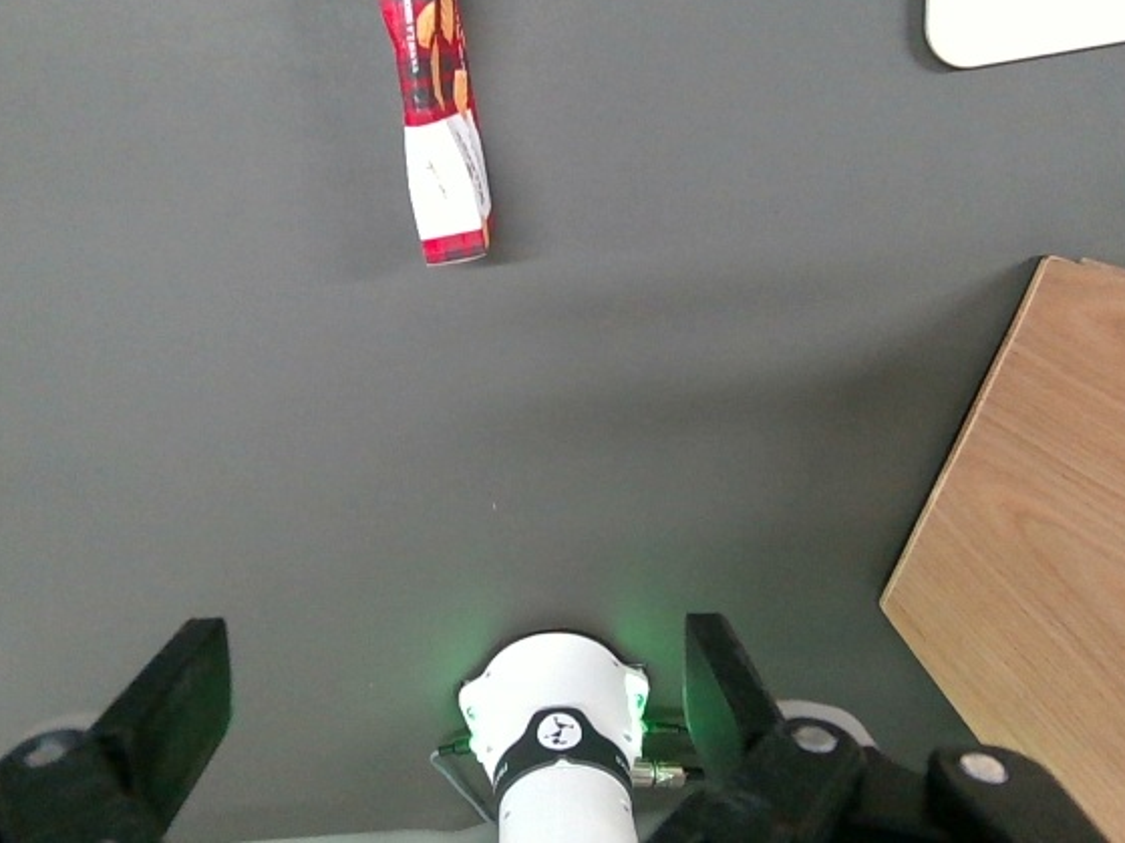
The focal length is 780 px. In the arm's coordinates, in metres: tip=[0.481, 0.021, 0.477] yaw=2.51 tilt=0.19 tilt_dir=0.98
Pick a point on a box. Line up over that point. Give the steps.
Box: pixel (431, 87)
Going straight down, the gripper lands at: (481, 255)
Error right in the image ≈ -0.027 m
Error up in the image ≈ 0.102 m
Image right, in the arm's axes = (cos(yaw), sin(yaw)) = (cos(2.51), sin(2.51)) = (-0.807, 0.590)
Image up, in the arm's axes = (-sin(yaw), cos(yaw)) = (-0.590, -0.807)
Move = error right × image right + error up × image up = -0.027 × (-0.807, 0.590) + 0.102 × (-0.590, -0.807) = (-0.038, -0.098) m
New position = tip + move = (0.481, 0.021) + (-0.038, -0.098) = (0.443, -0.077) m
Length of the move = √((-0.038)² + (-0.098)²) = 0.105 m
Lined up before the move (within 0.02 m)? 0.105 ≥ 0.02, so no
